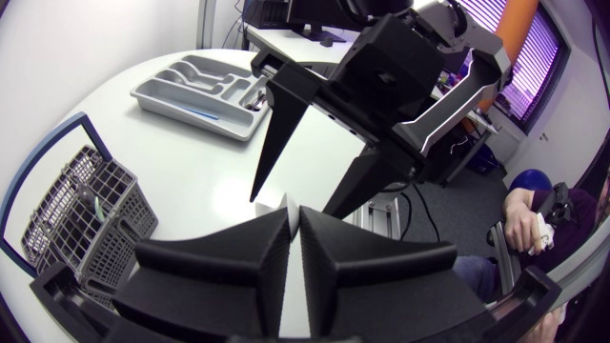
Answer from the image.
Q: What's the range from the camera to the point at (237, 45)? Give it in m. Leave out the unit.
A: 1.425
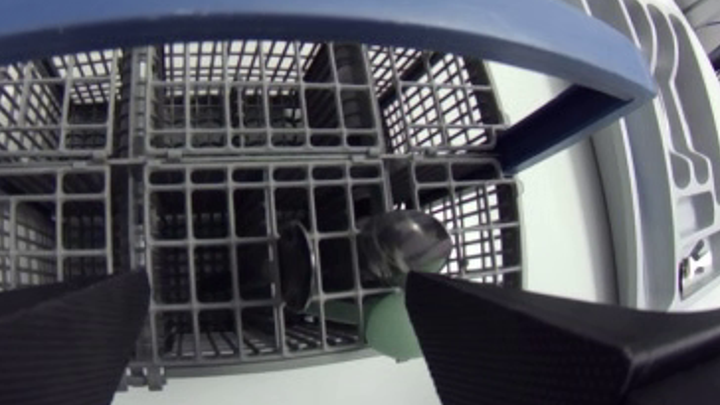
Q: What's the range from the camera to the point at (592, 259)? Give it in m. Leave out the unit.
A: 0.373
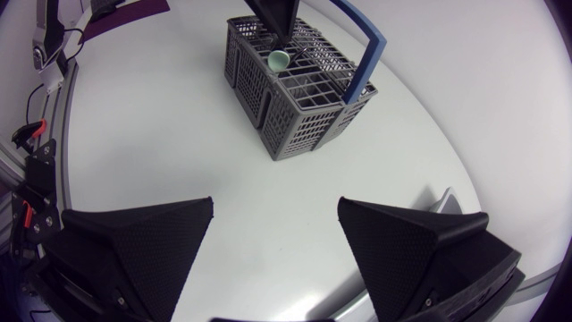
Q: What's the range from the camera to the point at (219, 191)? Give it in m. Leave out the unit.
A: 0.260
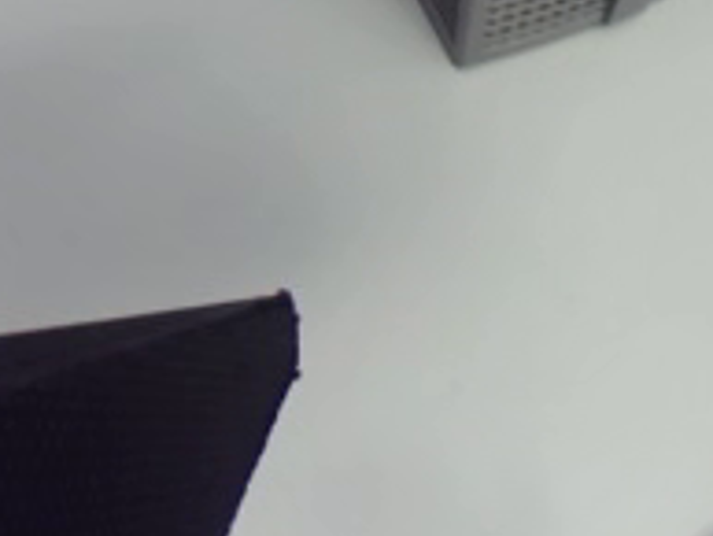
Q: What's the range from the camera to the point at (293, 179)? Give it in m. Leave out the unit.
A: 0.315
